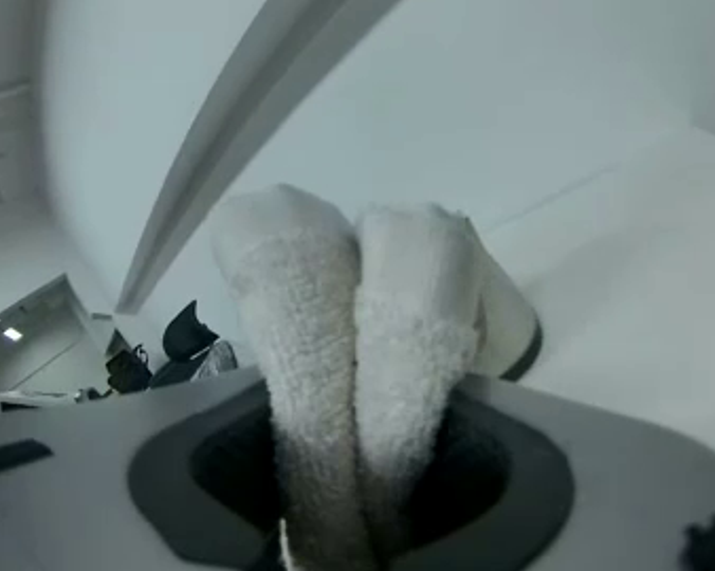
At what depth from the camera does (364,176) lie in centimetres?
79.7

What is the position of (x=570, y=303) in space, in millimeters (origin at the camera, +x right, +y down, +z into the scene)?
(284, 37, 395)

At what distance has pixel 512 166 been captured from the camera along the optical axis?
0.62 metres

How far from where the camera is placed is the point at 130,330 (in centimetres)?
289.5

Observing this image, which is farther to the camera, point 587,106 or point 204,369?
point 204,369

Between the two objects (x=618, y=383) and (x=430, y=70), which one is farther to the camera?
(x=430, y=70)

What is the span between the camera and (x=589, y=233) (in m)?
0.45

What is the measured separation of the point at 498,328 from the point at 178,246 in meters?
1.66

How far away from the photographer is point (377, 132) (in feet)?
2.29

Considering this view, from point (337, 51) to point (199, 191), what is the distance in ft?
2.77

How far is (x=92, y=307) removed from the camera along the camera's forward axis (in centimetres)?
271.5

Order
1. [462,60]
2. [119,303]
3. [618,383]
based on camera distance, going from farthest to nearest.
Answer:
1. [119,303]
2. [462,60]
3. [618,383]

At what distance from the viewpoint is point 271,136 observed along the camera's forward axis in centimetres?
84.4

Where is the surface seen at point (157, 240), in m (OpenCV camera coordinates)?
(-1.118, -0.206, 1.615)

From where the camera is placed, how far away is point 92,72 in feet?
2.92

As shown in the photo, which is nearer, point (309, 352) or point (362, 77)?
point (309, 352)

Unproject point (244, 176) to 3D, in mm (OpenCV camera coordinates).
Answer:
(-389, -357, 1003)

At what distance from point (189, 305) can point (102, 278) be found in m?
1.89

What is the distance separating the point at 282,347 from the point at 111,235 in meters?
2.14

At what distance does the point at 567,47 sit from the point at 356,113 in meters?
0.49

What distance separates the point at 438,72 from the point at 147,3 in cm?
86.0

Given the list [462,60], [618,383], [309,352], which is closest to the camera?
[309,352]

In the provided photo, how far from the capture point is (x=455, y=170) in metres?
0.68
